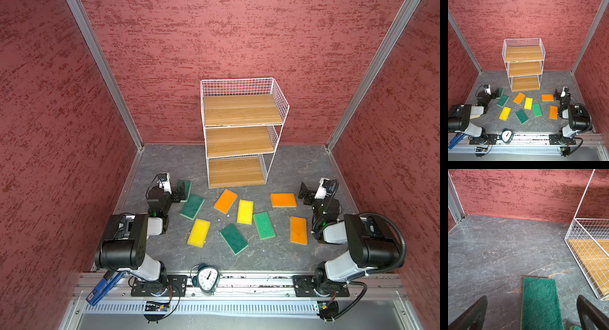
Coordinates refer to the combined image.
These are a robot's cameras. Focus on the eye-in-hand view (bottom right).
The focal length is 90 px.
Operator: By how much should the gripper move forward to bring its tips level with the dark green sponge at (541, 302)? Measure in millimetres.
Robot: 44
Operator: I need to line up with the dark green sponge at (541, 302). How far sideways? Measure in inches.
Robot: 0.7 to the right
